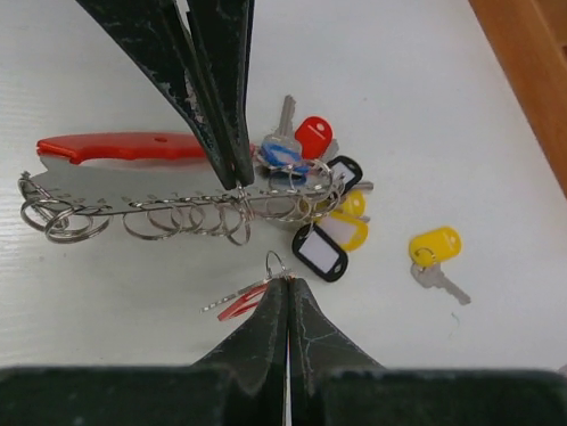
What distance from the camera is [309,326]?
0.098 meters

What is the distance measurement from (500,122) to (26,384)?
41.3cm

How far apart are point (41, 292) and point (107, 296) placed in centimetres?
2.9

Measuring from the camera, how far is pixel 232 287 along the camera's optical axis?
0.243 metres

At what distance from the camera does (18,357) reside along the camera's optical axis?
195mm

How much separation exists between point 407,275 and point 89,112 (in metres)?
0.215

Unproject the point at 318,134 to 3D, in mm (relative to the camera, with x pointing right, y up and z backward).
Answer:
(22, 50, -287)

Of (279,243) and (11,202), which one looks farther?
(279,243)

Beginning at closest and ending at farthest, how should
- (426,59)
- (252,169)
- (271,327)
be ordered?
1. (271,327)
2. (252,169)
3. (426,59)

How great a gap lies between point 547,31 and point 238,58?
334 millimetres

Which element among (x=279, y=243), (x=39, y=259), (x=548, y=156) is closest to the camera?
(x=39, y=259)

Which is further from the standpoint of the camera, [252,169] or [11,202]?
[11,202]

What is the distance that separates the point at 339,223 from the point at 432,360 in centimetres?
10.7

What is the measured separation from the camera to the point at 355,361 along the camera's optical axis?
7.8cm

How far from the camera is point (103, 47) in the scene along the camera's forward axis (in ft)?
0.837

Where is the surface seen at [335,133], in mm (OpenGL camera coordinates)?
(35, 53, -303)

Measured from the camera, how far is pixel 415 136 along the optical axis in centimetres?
33.3

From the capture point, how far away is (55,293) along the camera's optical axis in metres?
0.209

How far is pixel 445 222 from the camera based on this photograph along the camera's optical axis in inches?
12.60

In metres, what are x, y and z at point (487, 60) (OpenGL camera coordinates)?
(0.183, 0.136, -0.398)

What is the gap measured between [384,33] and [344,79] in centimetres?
6.5

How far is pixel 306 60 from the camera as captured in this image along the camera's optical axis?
1.026 feet

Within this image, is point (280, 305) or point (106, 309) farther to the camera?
point (106, 309)
